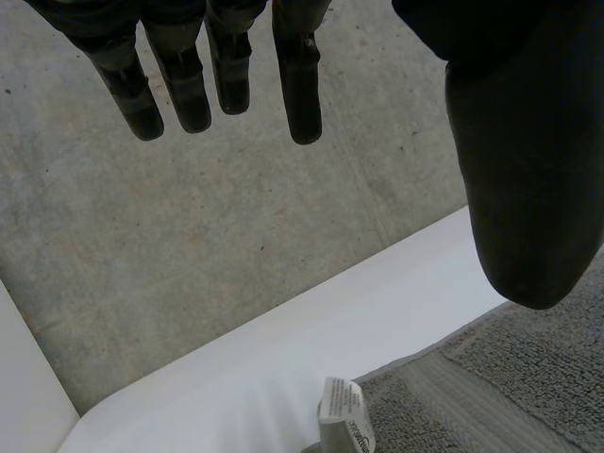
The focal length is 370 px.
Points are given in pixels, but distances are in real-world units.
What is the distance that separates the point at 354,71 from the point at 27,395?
2.255 feet

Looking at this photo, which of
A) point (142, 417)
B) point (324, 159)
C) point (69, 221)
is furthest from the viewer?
point (324, 159)

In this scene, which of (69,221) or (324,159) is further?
(324,159)

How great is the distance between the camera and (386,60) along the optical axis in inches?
26.44

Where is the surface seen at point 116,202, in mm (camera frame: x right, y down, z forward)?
(-287, -42, 568)

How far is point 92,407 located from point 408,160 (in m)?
0.663

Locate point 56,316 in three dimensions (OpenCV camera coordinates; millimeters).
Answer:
(-370, 131, 550)

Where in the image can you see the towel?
(510, 378)

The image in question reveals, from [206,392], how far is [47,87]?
49.4 centimetres

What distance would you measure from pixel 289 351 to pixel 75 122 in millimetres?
461

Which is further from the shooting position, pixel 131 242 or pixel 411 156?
pixel 411 156

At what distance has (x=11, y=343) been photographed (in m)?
0.483

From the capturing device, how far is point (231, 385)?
1.425 feet

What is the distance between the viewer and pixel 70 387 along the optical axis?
1.824 ft

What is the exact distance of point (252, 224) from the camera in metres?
0.618

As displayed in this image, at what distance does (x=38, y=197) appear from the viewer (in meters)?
0.542

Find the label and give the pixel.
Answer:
(344, 419)

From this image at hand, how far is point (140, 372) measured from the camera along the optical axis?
0.578 m

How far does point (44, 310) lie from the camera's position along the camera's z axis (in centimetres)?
54.7
